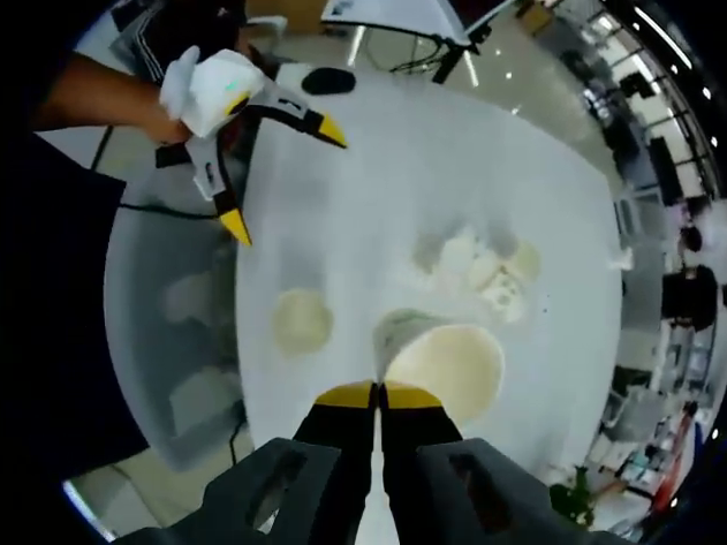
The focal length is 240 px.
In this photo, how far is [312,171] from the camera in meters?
0.354

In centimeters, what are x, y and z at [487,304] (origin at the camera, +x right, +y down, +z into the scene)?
(22.3, 5.8, 39.6)

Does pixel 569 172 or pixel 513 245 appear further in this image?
pixel 569 172

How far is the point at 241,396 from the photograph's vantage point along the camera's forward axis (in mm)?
326

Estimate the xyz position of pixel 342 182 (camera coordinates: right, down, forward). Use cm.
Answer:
(-3.3, -13.9, 36.1)

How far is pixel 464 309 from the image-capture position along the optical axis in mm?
386

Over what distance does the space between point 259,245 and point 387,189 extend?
0.707 ft

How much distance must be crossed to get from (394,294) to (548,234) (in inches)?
16.03

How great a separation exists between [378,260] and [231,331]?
25.4 centimetres

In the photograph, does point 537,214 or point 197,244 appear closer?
point 197,244

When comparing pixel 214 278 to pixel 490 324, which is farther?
pixel 490 324

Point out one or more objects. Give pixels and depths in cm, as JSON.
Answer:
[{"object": "single cup", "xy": [303, 319], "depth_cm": 26.6}, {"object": "group", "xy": [484, 265], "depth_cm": 33.0}]

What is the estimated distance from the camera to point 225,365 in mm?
324

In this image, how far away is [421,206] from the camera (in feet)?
1.254

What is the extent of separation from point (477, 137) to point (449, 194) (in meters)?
0.175

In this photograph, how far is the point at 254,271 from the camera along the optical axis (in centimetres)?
33.0

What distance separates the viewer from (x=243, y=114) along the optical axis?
19.6cm

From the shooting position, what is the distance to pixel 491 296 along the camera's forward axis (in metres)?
0.349
